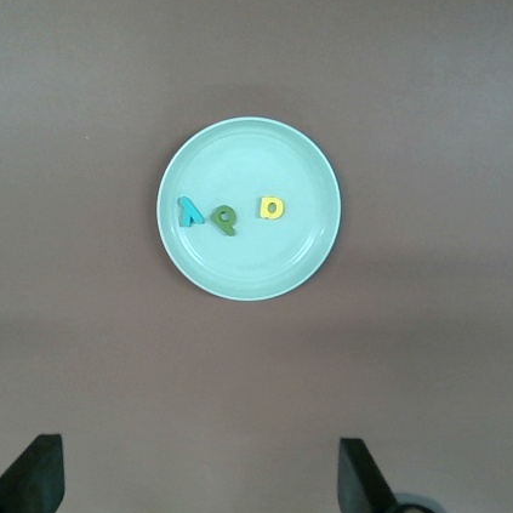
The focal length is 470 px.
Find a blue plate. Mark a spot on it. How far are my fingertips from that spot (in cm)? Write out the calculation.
Where the fingertips would meet: pixel (205, 448), depth ~ 16.4 cm
Blue plate: pixel (239, 160), depth ~ 51.2 cm
Forward = object depth - fingertip depth = 51.2 - 16.4 = 34.8 cm
Right of the fingertips ~ 1.5 cm
Down from the fingertips ~ -18.7 cm
Distance = sqrt(forward**2 + right**2 + down**2) = sqrt(34.8**2 + 1.5**2 + (-18.7)**2) = 39.5 cm
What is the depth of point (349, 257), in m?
0.55
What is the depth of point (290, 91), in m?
0.50
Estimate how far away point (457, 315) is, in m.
0.58
